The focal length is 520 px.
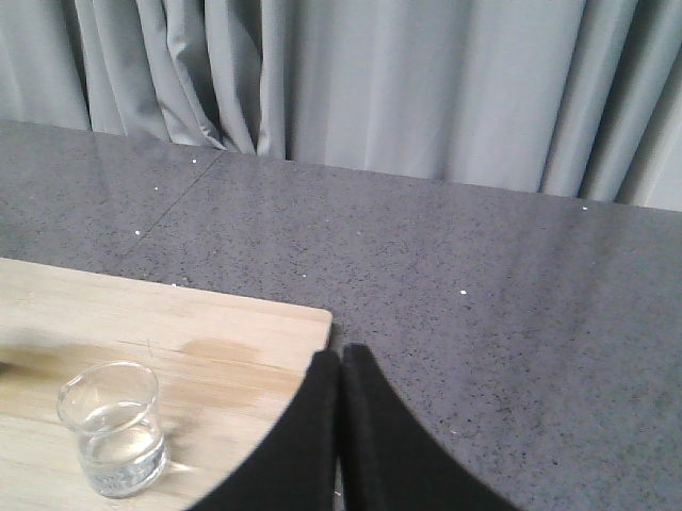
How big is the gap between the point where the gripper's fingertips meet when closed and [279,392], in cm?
26.0

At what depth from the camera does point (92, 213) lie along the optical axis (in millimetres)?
574

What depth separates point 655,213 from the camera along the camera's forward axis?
0.67m

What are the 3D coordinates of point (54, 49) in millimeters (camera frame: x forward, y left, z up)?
(701, 386, 260)

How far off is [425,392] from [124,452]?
0.700 feet

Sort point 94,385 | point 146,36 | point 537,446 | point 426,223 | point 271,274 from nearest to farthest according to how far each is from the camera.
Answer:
point 94,385 → point 537,446 → point 271,274 → point 426,223 → point 146,36

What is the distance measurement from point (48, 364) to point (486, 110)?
21.46 inches

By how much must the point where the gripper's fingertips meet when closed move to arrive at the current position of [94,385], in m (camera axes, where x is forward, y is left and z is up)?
(0.176, 0.140, -0.047)

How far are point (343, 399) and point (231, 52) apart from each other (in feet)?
2.05

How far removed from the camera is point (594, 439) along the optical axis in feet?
1.22

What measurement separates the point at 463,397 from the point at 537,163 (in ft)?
1.29

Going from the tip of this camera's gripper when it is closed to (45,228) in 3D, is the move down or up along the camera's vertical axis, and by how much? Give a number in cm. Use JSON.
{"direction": "up", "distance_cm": 4.8}

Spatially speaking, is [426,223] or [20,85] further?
[20,85]

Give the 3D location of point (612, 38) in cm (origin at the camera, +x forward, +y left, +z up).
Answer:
(59.0, -30.0, 23.0)

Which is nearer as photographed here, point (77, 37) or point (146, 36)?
point (146, 36)

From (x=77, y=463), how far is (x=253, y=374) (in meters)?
0.12

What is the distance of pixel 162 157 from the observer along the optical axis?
70.5cm

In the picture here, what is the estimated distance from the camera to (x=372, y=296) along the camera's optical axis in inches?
19.25

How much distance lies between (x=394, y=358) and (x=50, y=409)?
24.5 centimetres

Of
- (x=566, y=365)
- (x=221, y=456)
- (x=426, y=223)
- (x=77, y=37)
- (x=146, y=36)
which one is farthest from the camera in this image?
(x=77, y=37)

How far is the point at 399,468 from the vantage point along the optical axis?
0.228 feet

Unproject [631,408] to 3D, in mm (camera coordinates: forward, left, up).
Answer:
(398, -216, -124)

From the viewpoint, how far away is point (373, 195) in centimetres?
65.9

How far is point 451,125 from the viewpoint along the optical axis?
2.239 feet

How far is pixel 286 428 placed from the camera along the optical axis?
0.08m

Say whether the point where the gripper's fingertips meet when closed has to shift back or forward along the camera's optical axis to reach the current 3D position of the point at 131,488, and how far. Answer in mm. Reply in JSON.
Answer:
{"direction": "forward", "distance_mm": 174}

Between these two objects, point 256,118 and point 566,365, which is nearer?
point 566,365
